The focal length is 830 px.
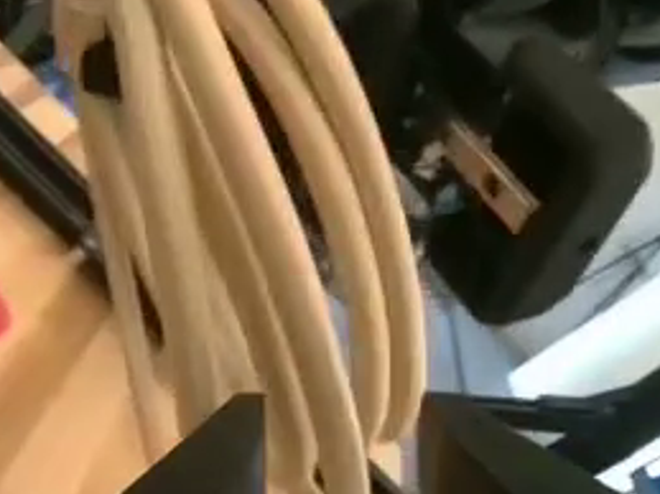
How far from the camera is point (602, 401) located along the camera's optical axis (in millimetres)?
690

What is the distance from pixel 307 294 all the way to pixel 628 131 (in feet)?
0.285

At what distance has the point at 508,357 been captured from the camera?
5.009 m

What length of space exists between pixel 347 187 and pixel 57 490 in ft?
1.346

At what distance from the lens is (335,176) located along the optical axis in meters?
0.136

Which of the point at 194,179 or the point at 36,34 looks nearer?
the point at 194,179

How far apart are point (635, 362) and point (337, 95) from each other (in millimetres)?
4685

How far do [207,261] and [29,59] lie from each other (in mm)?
2016

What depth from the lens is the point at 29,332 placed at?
1.805ft

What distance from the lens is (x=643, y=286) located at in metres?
4.718

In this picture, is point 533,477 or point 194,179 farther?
point 194,179

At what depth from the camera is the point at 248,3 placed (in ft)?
0.433

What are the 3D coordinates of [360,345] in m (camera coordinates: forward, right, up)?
(0.144, 0.005, -0.017)

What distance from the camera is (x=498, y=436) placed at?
9.1 centimetres

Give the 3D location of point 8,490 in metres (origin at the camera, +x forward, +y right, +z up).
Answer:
(0.448, -0.182, -0.138)

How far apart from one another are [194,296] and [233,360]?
1.4 cm

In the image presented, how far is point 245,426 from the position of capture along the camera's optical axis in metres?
0.093

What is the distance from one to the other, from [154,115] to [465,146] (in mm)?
93

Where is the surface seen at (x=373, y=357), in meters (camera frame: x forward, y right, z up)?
(0.145, 0.007, -0.020)

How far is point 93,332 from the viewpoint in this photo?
610 millimetres

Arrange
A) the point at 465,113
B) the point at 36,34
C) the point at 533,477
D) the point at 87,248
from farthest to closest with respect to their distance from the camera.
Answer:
1. the point at 36,34
2. the point at 87,248
3. the point at 465,113
4. the point at 533,477

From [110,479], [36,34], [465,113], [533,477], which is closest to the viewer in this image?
[533,477]

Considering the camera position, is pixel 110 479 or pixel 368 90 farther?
pixel 110 479
